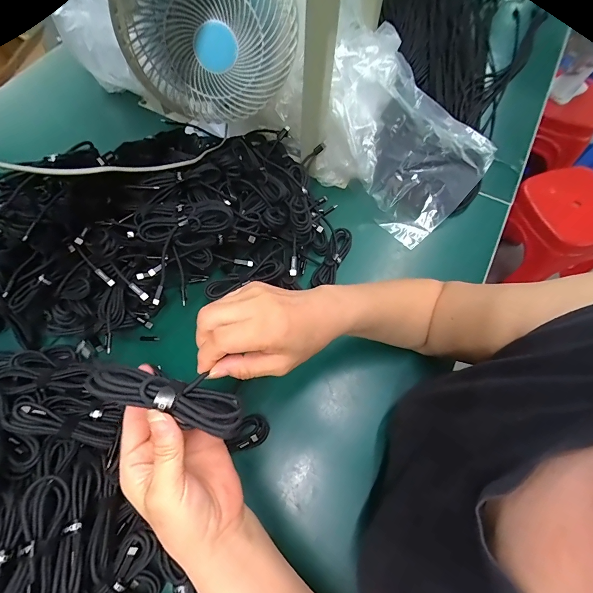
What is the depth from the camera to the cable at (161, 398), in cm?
23.4
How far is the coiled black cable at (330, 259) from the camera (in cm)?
49.0
